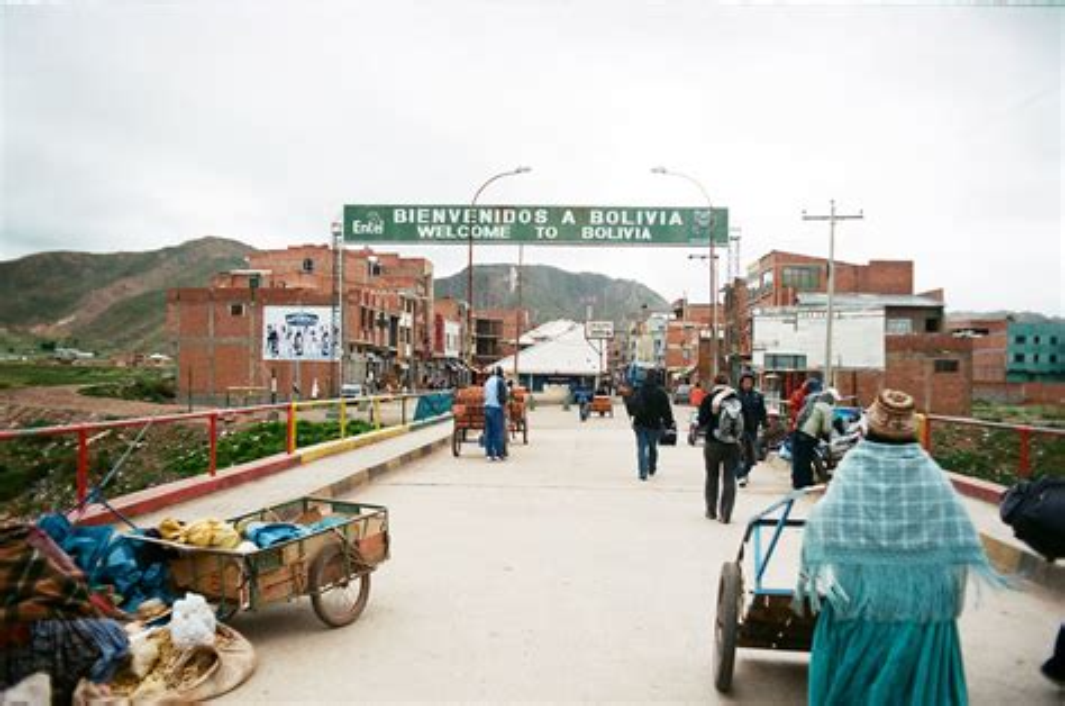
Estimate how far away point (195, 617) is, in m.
4.61
